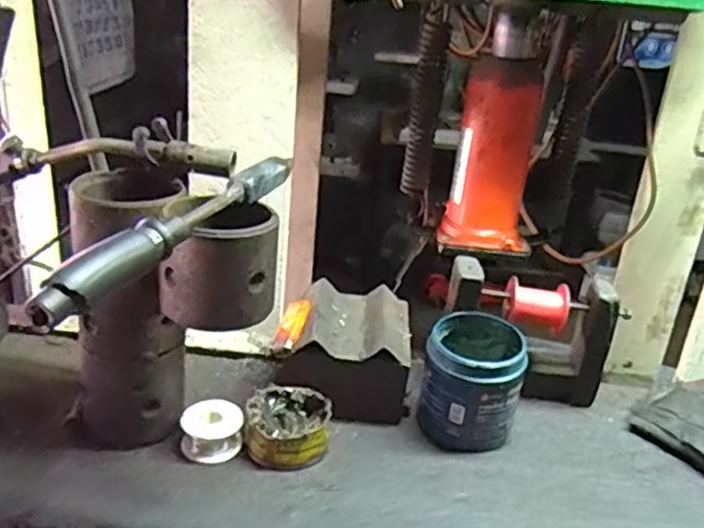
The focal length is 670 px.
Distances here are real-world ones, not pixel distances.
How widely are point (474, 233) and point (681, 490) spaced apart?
17.01 inches

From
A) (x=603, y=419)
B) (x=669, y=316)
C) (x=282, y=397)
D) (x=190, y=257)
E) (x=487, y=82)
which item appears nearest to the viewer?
(x=190, y=257)

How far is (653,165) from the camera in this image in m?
1.082

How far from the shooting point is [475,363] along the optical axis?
1.955ft

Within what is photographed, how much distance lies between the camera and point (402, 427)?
2.188 feet

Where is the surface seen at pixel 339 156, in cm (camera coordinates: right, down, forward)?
(-5.7, -47.6, 296.0)

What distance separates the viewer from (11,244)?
65.5 centimetres

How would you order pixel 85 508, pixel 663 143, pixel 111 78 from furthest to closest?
pixel 111 78
pixel 663 143
pixel 85 508

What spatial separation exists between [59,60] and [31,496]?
0.401 meters

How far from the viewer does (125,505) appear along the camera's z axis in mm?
543

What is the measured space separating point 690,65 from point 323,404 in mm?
792

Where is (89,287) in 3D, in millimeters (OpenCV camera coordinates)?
(-148, 13, 376)

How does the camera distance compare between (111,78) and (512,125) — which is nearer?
(512,125)

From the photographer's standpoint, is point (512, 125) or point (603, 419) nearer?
point (603, 419)

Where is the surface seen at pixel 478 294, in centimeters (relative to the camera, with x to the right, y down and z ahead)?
(12.5, 3.1, 66.3)

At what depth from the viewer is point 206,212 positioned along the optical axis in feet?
1.607

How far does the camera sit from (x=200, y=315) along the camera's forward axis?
50.0 cm

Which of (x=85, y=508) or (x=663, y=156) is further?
(x=663, y=156)

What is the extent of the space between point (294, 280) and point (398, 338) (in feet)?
1.860

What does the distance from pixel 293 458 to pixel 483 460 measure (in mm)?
182

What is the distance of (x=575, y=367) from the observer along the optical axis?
2.303ft

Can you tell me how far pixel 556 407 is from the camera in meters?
0.709

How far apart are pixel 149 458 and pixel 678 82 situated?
0.926 meters
